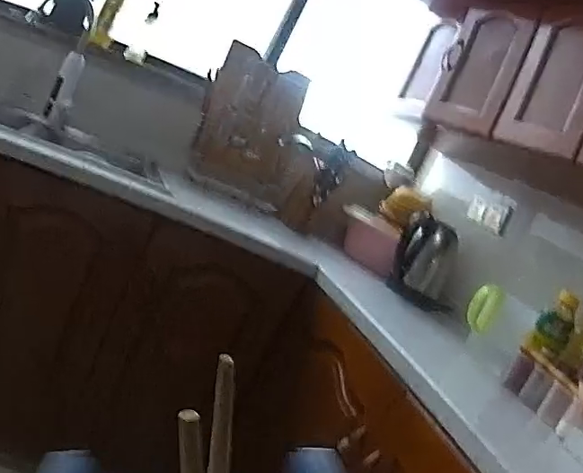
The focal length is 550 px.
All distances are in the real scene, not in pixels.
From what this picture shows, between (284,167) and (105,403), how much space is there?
2.484 feet

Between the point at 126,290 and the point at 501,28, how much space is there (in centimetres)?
126.2

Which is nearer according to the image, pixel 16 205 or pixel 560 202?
pixel 16 205

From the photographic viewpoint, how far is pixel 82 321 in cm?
97.6

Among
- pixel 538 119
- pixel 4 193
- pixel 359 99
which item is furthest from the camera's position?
pixel 359 99

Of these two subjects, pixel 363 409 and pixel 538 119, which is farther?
pixel 538 119

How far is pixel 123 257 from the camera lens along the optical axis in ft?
3.185

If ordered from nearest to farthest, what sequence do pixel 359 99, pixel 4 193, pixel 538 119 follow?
pixel 4 193, pixel 538 119, pixel 359 99

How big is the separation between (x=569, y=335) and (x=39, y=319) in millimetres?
1087

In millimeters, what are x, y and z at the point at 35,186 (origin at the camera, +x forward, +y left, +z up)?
(913, 433, 97)

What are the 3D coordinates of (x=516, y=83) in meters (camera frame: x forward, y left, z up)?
(1.371, -0.589, 0.406)

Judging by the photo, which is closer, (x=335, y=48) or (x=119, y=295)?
(x=119, y=295)

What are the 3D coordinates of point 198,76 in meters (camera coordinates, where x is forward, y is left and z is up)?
(1.433, 0.228, 0.418)

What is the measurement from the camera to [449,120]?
61.09 inches

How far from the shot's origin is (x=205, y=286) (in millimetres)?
1008

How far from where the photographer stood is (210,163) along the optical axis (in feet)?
4.675

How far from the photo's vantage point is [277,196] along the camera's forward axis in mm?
1489

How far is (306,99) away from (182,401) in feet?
2.967

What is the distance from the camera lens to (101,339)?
990mm

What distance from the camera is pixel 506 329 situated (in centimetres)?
133.4

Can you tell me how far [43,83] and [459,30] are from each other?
3.932 ft

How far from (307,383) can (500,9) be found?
1232 mm

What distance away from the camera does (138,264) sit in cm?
97.9
